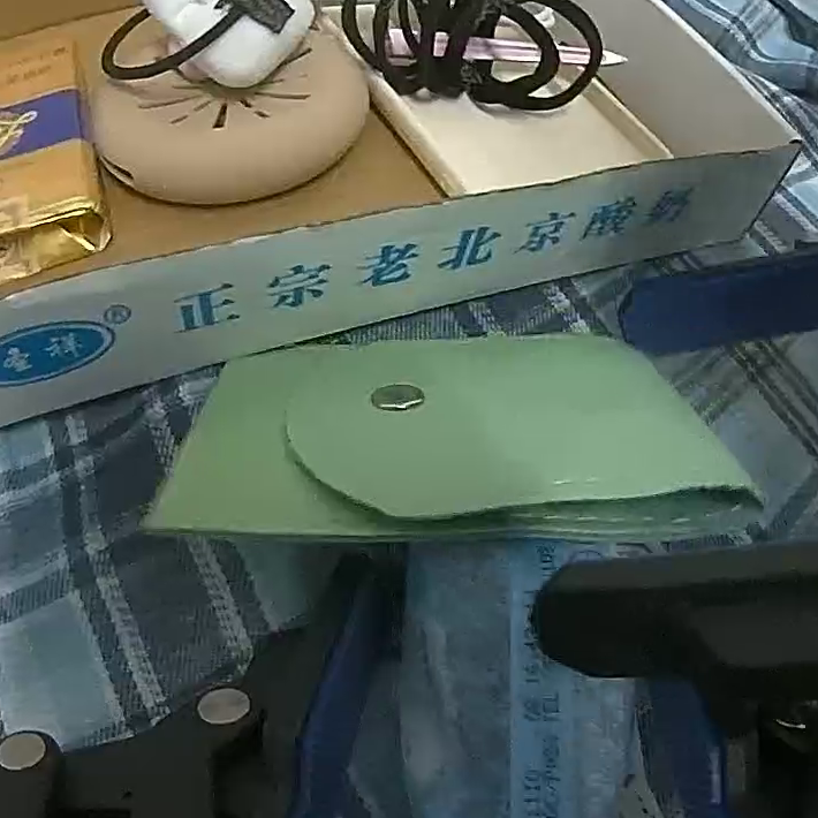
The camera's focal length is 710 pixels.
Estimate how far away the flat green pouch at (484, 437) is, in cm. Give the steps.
True span ≈ 9.3 cm
Edge pixels: (186, 439), (718, 437)
Span in the image = sqrt((718 - 186)^2 + (439 - 437)^2) = 532 px
Depth = focal length * true span / span in the image = 710 * 9.3 / 532 = 12.4 cm
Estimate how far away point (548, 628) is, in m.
0.086
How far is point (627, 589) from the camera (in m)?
0.078
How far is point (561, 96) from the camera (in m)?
0.207
